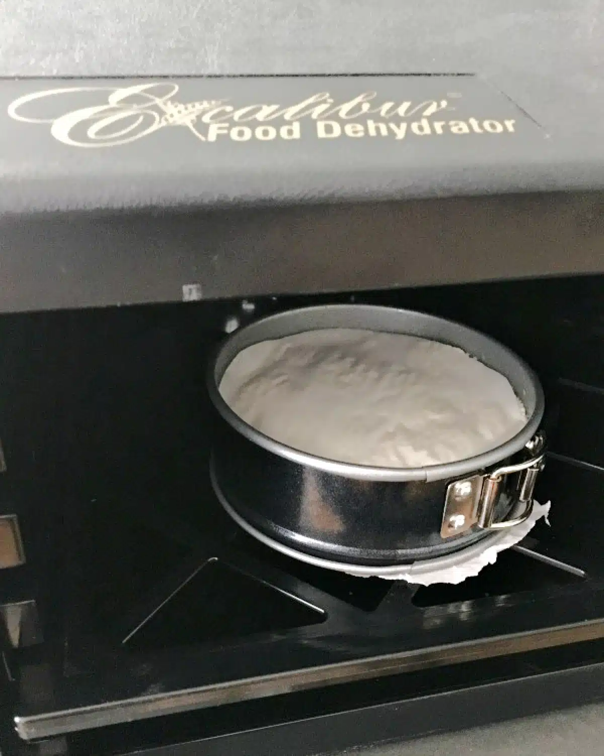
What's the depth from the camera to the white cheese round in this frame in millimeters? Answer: 641 mm.
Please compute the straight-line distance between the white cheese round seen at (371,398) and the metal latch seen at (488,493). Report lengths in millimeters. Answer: 106 mm.
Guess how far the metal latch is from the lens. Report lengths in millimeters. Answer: 560 mm.
